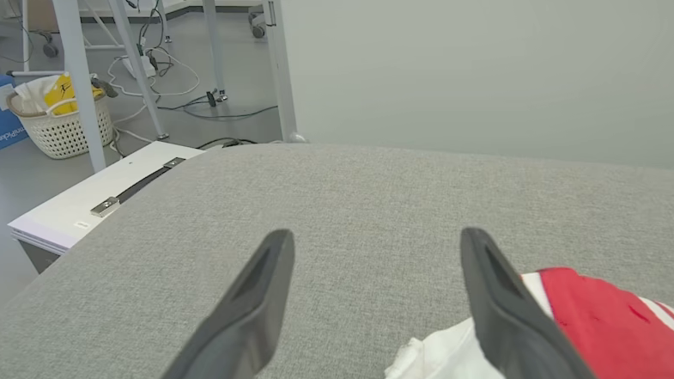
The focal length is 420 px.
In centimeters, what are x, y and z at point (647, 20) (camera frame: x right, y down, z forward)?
(38.1, -20.9, 49.5)

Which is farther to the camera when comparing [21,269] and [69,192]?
[21,269]

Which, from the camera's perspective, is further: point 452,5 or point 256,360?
point 452,5

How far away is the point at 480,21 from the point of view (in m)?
0.557

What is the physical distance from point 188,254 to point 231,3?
289.9 cm

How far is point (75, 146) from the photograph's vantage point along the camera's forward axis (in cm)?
129.6

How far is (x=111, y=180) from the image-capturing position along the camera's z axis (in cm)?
80.9

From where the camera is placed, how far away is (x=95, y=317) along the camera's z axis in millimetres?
266

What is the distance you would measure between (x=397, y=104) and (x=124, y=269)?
47.3 centimetres

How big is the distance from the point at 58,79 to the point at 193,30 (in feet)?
4.561

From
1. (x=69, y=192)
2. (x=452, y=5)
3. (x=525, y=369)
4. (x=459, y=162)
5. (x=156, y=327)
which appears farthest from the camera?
(x=69, y=192)

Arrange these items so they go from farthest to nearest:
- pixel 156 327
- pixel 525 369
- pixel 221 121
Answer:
pixel 221 121 → pixel 156 327 → pixel 525 369

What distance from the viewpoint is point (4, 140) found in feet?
4.522

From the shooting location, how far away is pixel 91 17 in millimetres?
2707

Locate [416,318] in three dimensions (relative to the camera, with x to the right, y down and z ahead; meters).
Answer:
(0.046, 0.074, 0.233)

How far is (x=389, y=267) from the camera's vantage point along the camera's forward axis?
0.270 m

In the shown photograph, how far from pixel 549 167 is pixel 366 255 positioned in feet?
0.696

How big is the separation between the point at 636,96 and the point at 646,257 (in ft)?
1.274

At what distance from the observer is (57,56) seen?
7.329 feet

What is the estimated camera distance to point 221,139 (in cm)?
134.2

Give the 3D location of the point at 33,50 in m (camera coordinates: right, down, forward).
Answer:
(-1.610, -0.738, 2.298)

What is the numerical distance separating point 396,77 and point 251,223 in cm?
39.5
